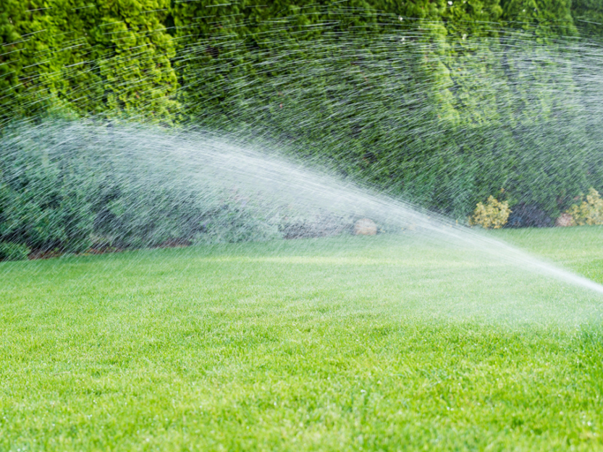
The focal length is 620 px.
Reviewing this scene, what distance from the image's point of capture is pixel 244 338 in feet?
14.1

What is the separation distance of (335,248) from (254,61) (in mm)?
3676

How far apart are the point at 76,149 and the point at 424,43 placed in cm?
673

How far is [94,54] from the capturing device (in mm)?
9678

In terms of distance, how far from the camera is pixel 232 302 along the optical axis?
5.56m

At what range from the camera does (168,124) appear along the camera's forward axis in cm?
1017

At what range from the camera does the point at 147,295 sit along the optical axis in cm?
607

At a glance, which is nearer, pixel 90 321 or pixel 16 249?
pixel 90 321

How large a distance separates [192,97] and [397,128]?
3.98m

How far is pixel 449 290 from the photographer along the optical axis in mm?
5800

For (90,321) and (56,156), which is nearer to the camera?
(90,321)

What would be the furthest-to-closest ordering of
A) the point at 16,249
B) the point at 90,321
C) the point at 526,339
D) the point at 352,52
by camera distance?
1. the point at 352,52
2. the point at 16,249
3. the point at 90,321
4. the point at 526,339

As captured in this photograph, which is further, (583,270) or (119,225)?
(119,225)

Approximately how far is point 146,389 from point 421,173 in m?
9.59

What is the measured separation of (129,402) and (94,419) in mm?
230

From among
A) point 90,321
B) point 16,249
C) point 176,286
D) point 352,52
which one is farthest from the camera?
point 352,52

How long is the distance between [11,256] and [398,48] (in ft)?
25.5

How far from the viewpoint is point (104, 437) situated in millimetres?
2729

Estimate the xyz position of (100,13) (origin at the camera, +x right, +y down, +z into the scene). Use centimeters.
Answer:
(-314, -333, 968)

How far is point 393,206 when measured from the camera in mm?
13054

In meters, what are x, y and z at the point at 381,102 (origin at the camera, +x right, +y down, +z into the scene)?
(1.52, -2.34, 11.65)

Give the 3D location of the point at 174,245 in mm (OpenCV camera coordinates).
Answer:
(-2100, 322, 10191)

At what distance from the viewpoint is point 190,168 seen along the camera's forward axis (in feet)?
34.4
